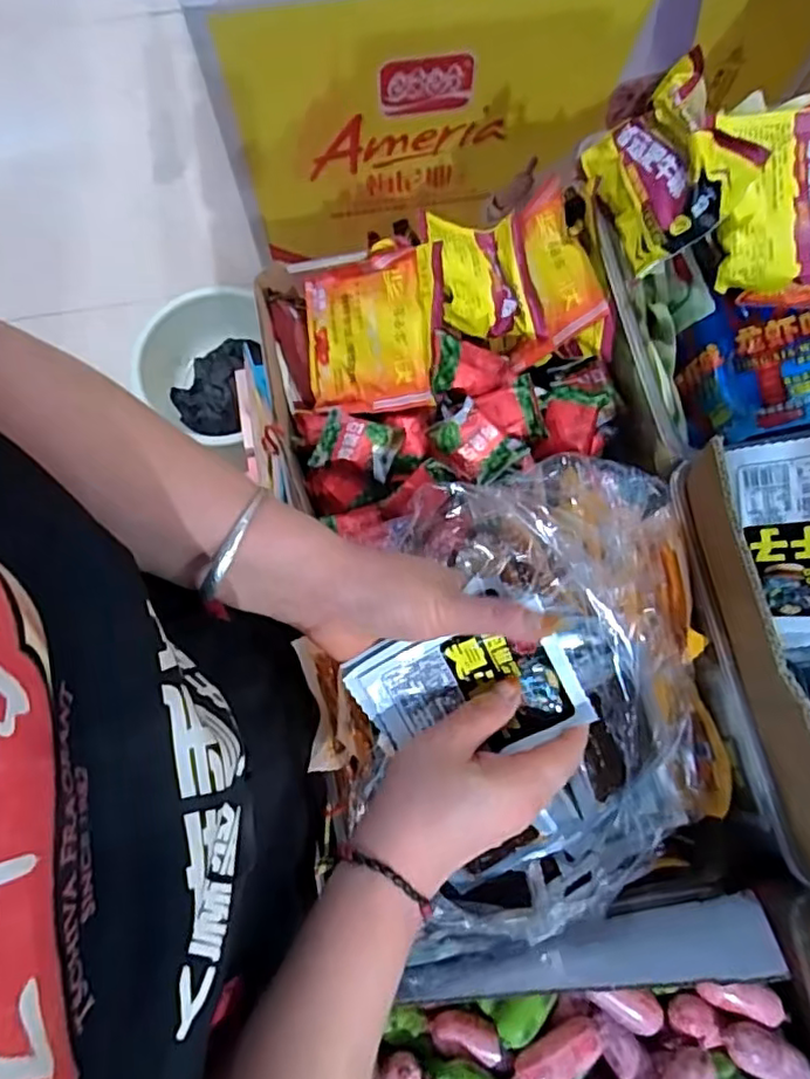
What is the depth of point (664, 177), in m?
0.465
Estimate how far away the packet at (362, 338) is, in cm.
58.5
